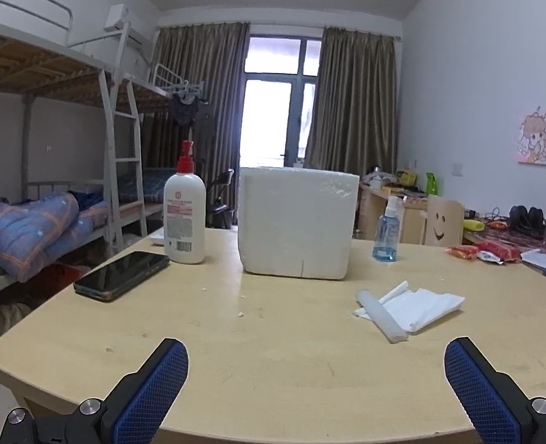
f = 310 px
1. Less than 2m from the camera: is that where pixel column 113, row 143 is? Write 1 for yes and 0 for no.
1
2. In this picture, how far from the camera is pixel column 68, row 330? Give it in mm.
268mm
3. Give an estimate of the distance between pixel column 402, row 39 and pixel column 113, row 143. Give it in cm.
373.3cm
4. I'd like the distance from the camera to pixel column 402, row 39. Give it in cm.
338.3cm
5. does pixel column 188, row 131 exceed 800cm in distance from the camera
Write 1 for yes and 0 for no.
0
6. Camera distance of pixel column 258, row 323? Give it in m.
0.329m
